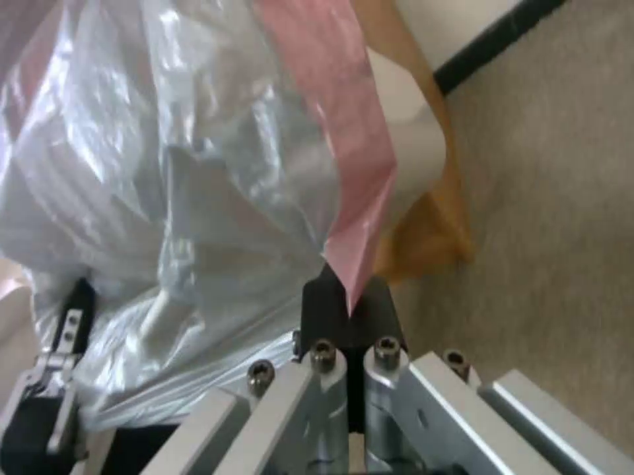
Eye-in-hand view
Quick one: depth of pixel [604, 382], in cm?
39.8 centimetres.

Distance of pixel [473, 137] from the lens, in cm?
64.0 centimetres.

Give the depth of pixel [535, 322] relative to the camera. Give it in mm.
466 millimetres.

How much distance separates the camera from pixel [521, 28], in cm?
63.3 centimetres.

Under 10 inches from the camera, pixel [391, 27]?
Nope.

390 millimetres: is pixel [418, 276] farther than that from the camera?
Yep.

